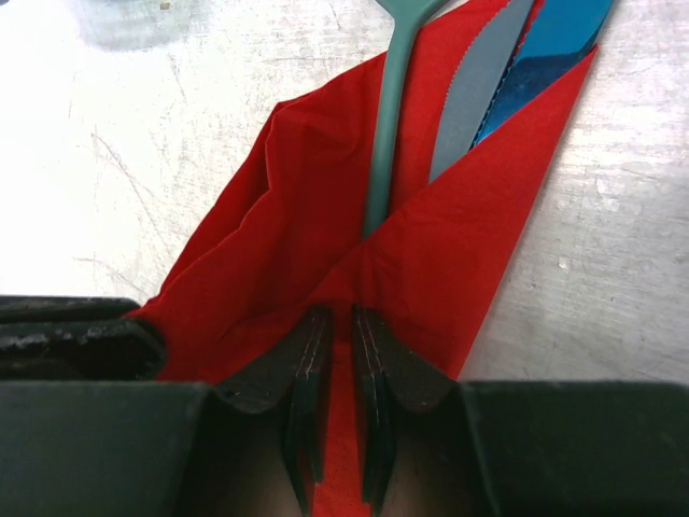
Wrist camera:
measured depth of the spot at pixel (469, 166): 0.12 m
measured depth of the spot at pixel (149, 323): 0.08 m
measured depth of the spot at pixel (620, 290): 0.11 m
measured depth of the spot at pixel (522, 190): 0.12 m
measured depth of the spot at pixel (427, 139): 0.13 m
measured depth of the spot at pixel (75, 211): 0.34 m
